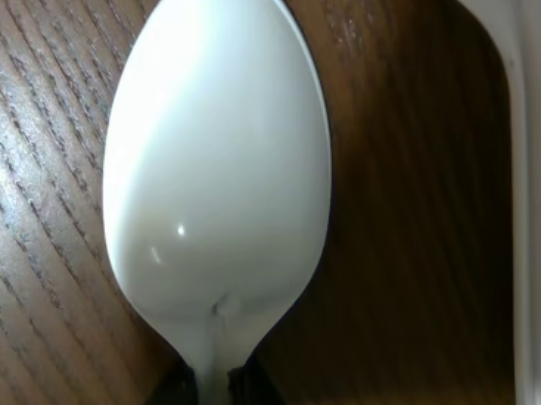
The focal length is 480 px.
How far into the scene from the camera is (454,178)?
84 mm

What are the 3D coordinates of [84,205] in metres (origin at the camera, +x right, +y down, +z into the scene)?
(-0.031, 0.000, 0.078)

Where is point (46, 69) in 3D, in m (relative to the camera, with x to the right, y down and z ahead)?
(-0.034, -0.020, 0.070)

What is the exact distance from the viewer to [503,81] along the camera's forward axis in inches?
3.13

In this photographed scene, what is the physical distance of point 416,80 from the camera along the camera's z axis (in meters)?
0.078

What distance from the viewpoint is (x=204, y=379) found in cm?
8.9

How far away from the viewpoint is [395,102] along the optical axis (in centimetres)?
7.8

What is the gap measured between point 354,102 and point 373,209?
0.019m

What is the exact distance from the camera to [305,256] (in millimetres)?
83

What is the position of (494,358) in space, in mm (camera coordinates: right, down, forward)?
(43, 31, 99)

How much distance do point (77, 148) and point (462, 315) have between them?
2.98 inches

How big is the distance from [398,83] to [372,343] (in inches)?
1.91

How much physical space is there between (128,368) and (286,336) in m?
0.031

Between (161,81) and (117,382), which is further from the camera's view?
(117,382)

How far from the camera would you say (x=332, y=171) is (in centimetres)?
8.1

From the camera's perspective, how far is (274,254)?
0.081m

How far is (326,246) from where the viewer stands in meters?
0.086

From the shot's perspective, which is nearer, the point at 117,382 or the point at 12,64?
the point at 12,64

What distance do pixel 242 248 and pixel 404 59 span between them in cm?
3.9

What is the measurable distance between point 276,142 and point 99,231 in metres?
0.034
